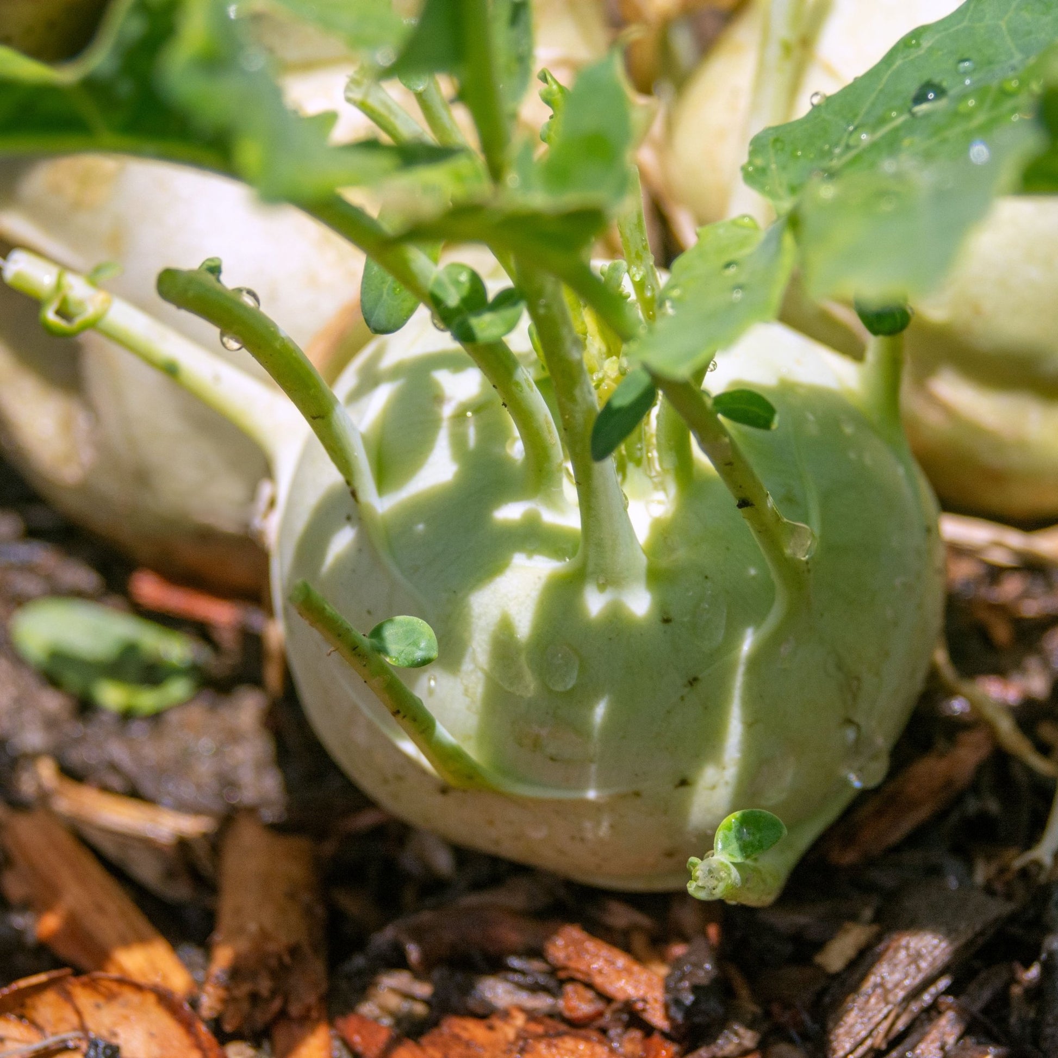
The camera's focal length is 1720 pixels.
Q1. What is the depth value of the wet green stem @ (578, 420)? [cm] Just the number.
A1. 18.6

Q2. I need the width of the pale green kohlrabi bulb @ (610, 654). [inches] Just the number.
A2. 3.2

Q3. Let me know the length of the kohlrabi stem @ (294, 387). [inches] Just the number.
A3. 1.8

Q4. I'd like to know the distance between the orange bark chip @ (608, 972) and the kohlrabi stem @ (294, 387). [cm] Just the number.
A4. 9.4

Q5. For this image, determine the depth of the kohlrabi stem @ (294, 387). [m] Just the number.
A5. 0.202

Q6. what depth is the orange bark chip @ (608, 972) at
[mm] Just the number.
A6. 237

